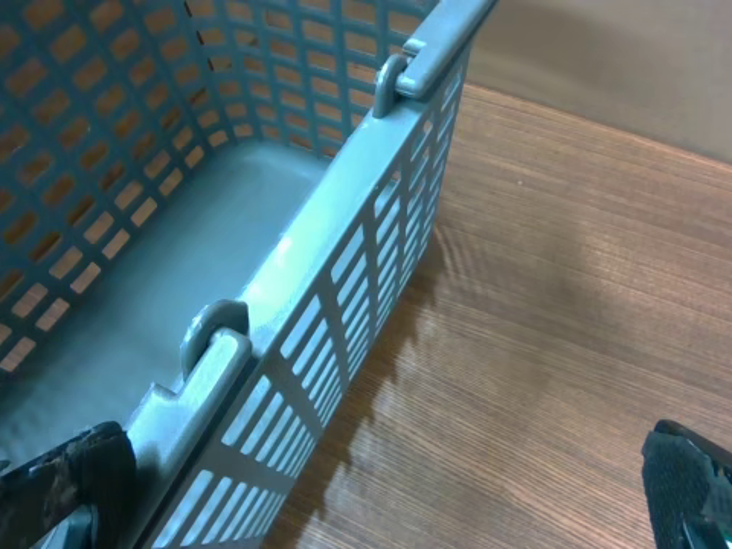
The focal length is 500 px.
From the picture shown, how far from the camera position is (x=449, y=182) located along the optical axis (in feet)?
1.603

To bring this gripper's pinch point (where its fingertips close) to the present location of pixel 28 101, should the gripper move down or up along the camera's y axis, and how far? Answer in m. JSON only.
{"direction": "up", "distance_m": 0.141}

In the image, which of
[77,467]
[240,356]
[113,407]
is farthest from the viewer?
[113,407]

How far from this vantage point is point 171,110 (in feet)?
1.403

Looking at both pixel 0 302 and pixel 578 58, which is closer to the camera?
pixel 0 302

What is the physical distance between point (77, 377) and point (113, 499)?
0.356 m

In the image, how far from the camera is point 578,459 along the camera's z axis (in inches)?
13.80

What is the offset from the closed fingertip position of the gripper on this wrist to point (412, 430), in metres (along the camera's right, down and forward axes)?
(0.031, 0.085, 0.279)

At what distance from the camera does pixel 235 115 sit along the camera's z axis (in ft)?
1.552

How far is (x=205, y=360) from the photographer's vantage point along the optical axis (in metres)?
0.114

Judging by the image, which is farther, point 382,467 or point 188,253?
point 188,253

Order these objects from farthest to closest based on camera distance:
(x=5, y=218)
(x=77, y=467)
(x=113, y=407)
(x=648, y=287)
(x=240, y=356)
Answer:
(x=648, y=287)
(x=113, y=407)
(x=5, y=218)
(x=240, y=356)
(x=77, y=467)

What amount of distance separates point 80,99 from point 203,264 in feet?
0.500

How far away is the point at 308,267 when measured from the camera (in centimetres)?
14.3

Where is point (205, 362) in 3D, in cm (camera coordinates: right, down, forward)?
(-3.6, 2.0, 11.4)

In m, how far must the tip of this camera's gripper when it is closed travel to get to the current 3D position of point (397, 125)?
0.114

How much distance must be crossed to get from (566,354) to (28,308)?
422mm

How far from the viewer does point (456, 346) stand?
0.403 metres

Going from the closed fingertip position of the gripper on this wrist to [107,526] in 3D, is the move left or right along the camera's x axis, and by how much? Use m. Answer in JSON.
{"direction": "left", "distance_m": 0.049}

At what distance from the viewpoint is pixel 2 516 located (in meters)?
0.066

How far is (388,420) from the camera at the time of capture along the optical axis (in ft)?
1.248

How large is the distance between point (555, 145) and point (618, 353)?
0.226 metres

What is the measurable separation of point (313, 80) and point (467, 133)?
0.194 meters

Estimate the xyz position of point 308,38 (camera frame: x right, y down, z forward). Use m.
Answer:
(-0.040, -0.166, 0.350)

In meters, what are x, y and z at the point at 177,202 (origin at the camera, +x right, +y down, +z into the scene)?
(-0.173, -0.067, 0.466)

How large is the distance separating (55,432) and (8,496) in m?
0.366

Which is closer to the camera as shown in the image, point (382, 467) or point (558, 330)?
point (382, 467)
